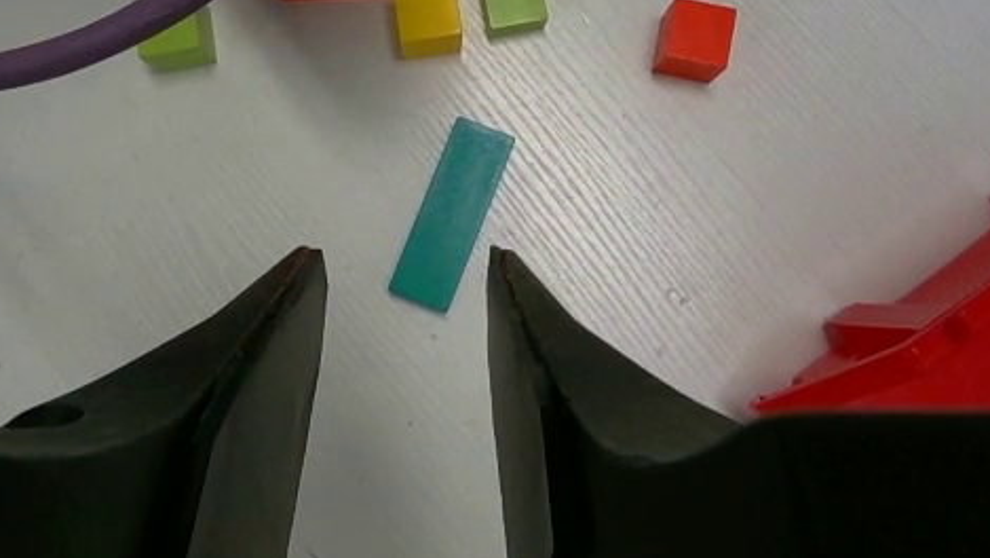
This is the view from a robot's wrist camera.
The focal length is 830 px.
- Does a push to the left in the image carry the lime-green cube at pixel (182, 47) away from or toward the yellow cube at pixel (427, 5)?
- Away from.
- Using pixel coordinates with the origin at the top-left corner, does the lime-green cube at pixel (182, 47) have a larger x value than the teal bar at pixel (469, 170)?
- No.
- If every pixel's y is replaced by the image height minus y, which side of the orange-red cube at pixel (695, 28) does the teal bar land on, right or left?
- Left.
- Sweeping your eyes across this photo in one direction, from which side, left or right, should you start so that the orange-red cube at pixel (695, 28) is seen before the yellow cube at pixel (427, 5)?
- Right.
